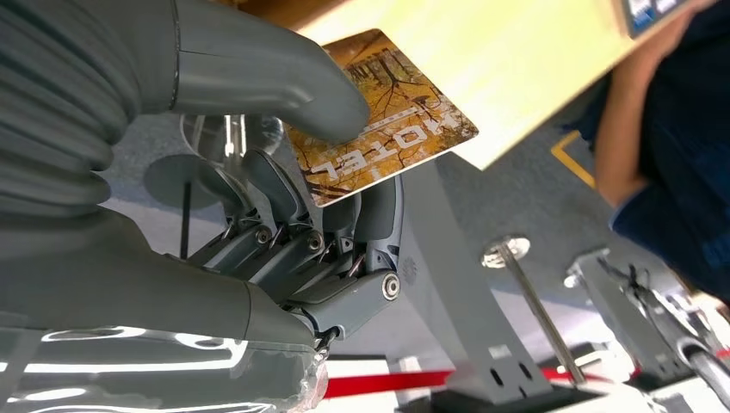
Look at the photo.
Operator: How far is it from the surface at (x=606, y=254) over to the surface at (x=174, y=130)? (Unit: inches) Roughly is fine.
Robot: About 92 in apart.
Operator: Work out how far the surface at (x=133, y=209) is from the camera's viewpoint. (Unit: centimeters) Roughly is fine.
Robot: About 134 cm.
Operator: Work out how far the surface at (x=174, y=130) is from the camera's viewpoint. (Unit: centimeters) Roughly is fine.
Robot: It's roughly 116 cm from the lens.
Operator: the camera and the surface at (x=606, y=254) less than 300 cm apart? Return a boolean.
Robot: true
